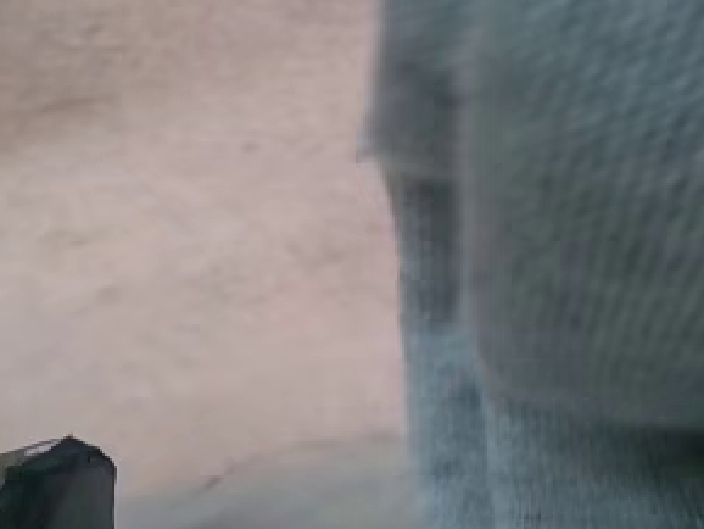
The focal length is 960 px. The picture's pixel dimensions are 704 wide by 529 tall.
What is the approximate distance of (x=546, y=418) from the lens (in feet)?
0.307

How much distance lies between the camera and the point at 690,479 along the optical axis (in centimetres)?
9.0

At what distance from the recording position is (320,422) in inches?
4.37

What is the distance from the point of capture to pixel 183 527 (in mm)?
106

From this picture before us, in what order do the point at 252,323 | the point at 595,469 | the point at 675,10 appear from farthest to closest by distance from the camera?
the point at 252,323
the point at 595,469
the point at 675,10

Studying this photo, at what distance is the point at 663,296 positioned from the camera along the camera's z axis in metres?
0.076

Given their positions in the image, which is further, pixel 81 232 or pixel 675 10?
pixel 81 232

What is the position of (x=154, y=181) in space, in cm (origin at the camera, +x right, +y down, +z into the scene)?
(-2.9, -1.2, 14.4)

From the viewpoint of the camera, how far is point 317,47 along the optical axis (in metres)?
0.161

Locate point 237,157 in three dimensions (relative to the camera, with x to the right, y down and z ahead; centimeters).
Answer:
(-1.7, -1.6, 14.5)

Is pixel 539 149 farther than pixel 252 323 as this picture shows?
No

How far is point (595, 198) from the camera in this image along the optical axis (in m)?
0.069

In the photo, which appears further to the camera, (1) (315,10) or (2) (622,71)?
(1) (315,10)

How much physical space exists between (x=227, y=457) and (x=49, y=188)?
0.058 meters

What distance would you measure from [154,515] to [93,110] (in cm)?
7.5

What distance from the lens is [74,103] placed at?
159 mm

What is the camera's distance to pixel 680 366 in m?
0.083

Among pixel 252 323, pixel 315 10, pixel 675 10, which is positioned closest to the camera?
pixel 675 10

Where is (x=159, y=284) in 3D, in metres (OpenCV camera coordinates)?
(-0.026, 0.003, 0.130)

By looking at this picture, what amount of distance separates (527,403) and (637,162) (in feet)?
0.124

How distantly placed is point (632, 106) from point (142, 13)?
5.04 inches

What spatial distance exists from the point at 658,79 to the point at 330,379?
63 mm
